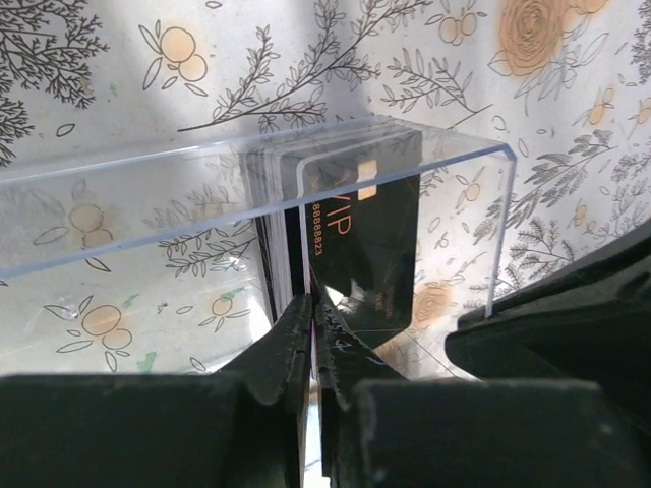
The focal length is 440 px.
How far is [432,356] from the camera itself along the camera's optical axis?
0.255 m

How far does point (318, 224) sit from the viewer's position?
0.139 m

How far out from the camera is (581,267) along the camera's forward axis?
0.413 ft

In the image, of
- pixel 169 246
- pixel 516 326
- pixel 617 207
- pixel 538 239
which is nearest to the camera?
pixel 516 326

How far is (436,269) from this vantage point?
0.743 feet

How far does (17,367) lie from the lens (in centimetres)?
14.3

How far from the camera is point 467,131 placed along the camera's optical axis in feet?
0.651

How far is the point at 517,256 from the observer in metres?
0.256

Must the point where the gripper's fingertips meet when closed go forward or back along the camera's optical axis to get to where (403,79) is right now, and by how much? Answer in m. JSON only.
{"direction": "forward", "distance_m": 0.023}

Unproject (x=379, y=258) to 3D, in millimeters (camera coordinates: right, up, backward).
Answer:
(20, -5, -161)

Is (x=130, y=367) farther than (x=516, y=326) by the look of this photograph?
Yes

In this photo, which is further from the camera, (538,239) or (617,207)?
(617,207)

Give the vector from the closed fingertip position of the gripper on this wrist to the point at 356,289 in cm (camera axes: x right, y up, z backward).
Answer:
(1.6, 0.4, -1.2)

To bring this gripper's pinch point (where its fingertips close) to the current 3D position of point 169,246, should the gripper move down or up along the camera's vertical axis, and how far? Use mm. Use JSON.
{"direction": "up", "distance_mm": 19}

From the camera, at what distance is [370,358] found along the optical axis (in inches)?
3.56

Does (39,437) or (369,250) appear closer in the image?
(39,437)

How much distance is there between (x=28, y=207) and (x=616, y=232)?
1.097 feet

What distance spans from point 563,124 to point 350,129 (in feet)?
0.439

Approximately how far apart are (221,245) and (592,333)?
0.394ft

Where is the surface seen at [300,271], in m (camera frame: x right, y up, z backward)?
(-0.009, -0.010, -0.149)

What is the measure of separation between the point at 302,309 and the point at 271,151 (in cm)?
5.5

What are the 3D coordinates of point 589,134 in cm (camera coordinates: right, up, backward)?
(14.6, 6.1, -24.3)

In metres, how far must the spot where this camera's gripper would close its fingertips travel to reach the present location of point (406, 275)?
0.045

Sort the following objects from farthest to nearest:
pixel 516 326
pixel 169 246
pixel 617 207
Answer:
pixel 617 207, pixel 169 246, pixel 516 326

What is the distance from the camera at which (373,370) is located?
0.083 m

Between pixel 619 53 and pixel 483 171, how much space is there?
0.100 m

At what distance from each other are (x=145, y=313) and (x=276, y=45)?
10.4 cm
